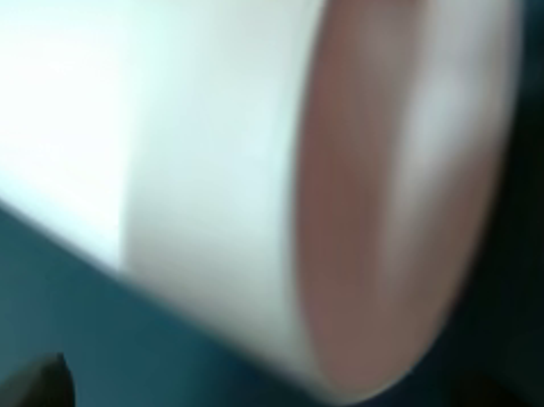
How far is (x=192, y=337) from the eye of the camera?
0.156m

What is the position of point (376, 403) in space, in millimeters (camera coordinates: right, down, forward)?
(19, 36, 137)

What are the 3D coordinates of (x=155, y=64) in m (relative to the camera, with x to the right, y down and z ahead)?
(-0.014, -0.017, 0.089)

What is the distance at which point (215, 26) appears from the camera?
8.5cm

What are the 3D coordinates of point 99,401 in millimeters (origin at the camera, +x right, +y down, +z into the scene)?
(-33, 37, 145)

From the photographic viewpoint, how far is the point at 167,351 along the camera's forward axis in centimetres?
15.4

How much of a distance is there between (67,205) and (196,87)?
31mm

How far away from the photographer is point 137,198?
0.095 metres

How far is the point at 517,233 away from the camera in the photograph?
0.429ft

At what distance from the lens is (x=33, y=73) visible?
0.330 ft

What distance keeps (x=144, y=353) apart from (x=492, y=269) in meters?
0.070

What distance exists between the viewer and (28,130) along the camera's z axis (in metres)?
0.103

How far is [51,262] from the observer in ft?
0.508

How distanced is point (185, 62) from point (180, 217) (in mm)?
19

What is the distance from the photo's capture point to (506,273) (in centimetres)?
13.1

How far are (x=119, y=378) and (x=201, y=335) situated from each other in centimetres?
1.9

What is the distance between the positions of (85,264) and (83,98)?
0.069m

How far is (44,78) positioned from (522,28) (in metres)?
0.080
